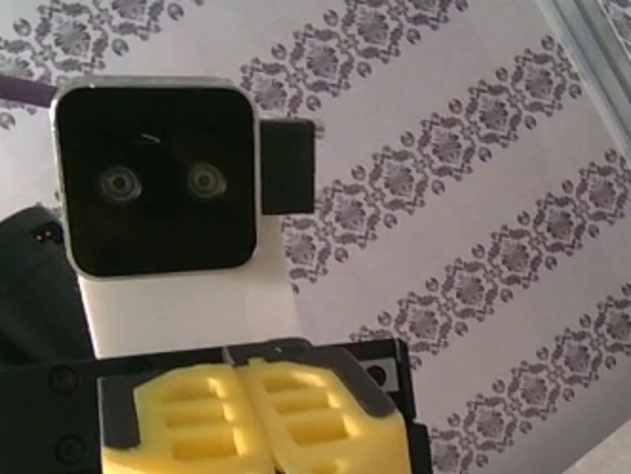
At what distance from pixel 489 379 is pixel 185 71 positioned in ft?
1.41

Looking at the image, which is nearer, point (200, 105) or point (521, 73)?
point (200, 105)

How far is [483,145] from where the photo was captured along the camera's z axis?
30.16 inches

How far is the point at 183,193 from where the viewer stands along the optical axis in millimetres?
176

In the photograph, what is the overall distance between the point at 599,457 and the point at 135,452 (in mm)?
692

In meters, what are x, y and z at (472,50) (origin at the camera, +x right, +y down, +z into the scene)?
(0.158, -0.185, 0.763)

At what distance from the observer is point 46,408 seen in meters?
0.17

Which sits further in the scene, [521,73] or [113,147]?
[521,73]

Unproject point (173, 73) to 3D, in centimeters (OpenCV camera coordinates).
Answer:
(-12.8, -14.8, 72.5)

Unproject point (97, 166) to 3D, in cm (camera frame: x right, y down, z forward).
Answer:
(-4.7, -1.5, 17.1)

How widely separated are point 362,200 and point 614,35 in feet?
1.00

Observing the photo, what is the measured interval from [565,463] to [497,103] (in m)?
0.39

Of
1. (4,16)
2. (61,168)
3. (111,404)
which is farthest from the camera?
(4,16)

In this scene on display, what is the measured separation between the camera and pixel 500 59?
30.20 inches

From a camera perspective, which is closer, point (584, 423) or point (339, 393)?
point (339, 393)

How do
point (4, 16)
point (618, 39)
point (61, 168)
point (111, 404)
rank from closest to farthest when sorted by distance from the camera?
point (111, 404)
point (61, 168)
point (4, 16)
point (618, 39)

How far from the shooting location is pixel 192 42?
0.73 m

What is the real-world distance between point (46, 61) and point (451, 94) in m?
0.38

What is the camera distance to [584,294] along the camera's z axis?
30.82 inches

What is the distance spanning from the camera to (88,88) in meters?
0.17

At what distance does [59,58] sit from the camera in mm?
712

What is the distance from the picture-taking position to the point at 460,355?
765 millimetres

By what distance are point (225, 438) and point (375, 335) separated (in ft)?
2.10
